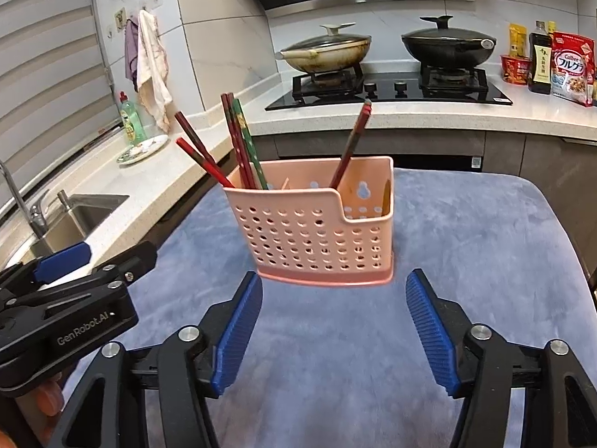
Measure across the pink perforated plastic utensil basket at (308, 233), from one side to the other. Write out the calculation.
Physical span ≈ 16.0 cm
Opposite edges: (308, 160), (312, 285)
Span in the image = √((312 - 308)² + (285 - 160)²) = 125 px
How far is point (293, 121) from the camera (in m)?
0.762
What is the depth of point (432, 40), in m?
0.702
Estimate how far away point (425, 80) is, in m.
0.840
